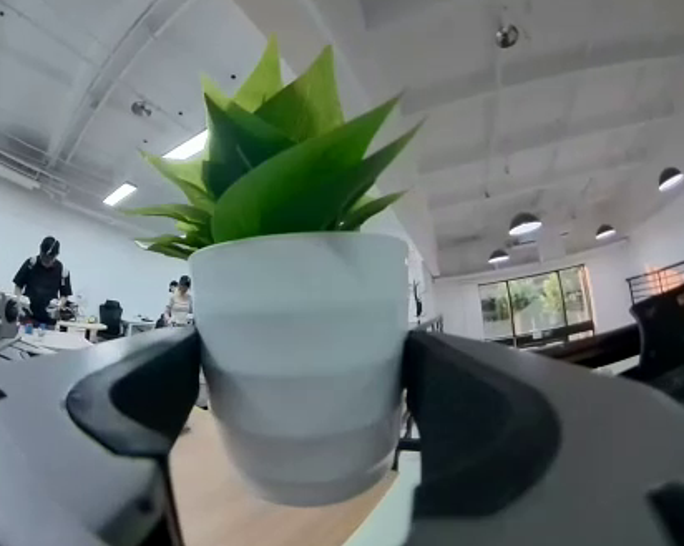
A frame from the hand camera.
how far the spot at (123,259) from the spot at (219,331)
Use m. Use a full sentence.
The distance from the spot at (123,259) to the spot at (219,331) is 6.26 m.
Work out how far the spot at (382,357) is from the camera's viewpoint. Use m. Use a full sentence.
The distance between the camera and the spot at (382,357) comes out to 0.09 m.
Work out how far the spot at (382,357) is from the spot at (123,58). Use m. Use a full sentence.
Taking depth into account, the spot at (382,357) and the spot at (123,58) are 3.18 m apart.
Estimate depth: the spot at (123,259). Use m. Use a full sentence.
The distance between the camera and the spot at (123,259) comes out to 4.26 m.
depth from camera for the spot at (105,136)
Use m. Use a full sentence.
The spot at (105,136) appears at a camera distance of 2.41 m.
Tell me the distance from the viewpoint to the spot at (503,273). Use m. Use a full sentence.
Measured from the camera, the spot at (503,273) is 6.40 m away.
